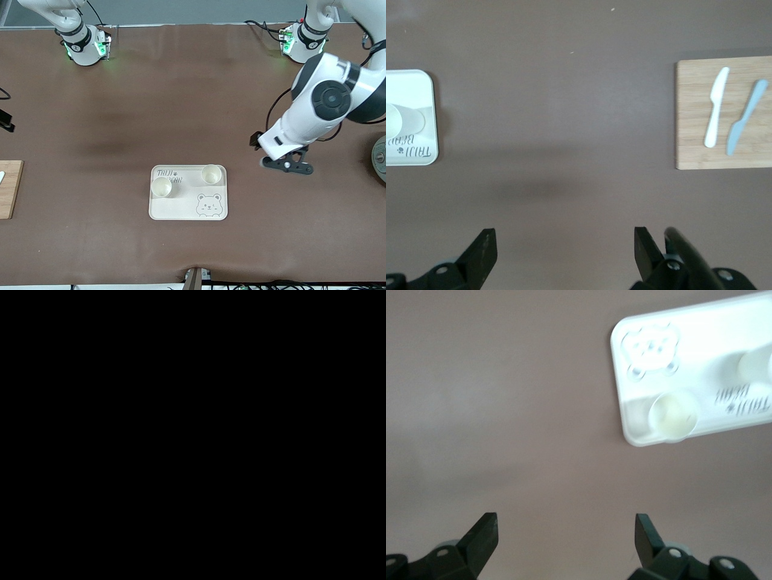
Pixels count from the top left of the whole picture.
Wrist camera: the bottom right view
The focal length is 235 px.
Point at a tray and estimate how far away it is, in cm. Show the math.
Location: (706, 345)
Edge pixels: (687, 307), (711, 433)
Span in the image = √((711 − 687)² + (433 − 307)²) = 128 px
Physical span ≈ 22.8 cm
Distance = focal length × physical span / span in the image = 235 × 22.8 / 128 = 41.9 cm
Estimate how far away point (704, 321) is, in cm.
40.2
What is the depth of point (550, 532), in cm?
47.4
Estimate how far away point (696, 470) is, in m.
0.460
